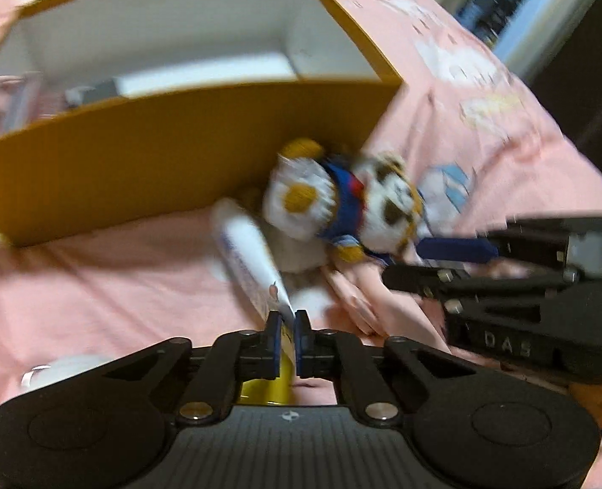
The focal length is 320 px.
Between pixel (445, 67) and the white tube at (246, 257), what's the distance?
=> About 42.1cm apart.
Who's closer to the camera, pixel (494, 31) or the white tube at (246, 257)?
=> The white tube at (246, 257) is nearer.
Is pixel (445, 67) more remote from the camera than pixel (249, 342)? Yes or no?
=> yes
Judge whether pixel (182, 48) lies more than 20cm away from the camera. Yes or no?
=> yes
Of pixel (255, 66) and pixel (127, 263), which lies nearer to the camera?
=> Pixel (127, 263) is nearer.
How far is pixel (325, 206) from where the picture was taken?
=> Estimated at 18.3cm.
How far is pixel (127, 263) located from pixel (325, 206)?
=> Straight line: 14.5cm.
